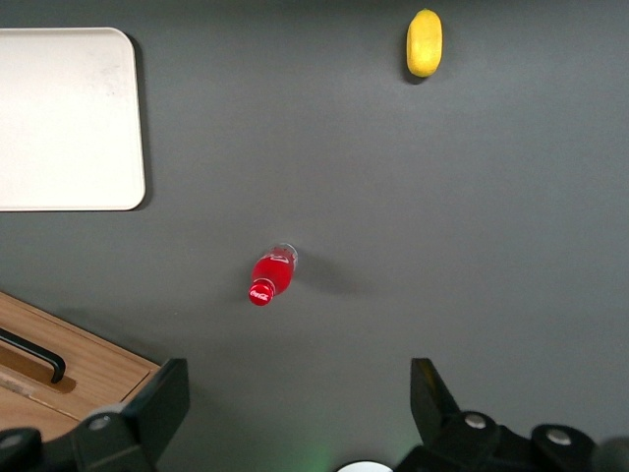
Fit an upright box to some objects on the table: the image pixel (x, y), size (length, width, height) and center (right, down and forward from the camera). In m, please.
1. red coca-cola bottle: [272, 273]; [0.050, 0.039, 0.181]; [-0.053, 0.044, 0.530] m

